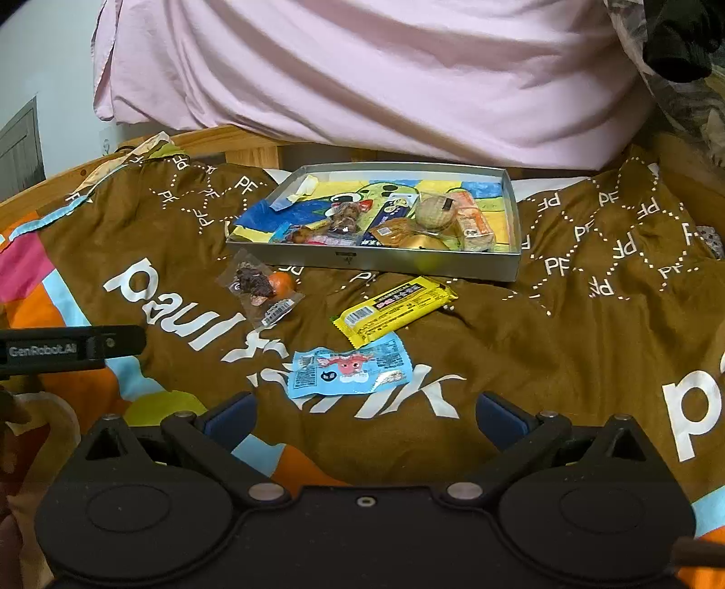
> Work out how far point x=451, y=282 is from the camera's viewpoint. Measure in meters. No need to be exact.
Maybe 0.34 m.
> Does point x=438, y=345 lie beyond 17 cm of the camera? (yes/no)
yes
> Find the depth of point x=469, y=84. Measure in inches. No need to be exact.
About 18 in from the camera.
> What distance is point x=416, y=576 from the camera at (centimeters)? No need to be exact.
4 cm from the camera.
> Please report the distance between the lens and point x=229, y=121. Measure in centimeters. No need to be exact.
Close to 55 cm.
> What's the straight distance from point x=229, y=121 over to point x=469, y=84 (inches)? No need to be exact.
Best guess: 18 in.
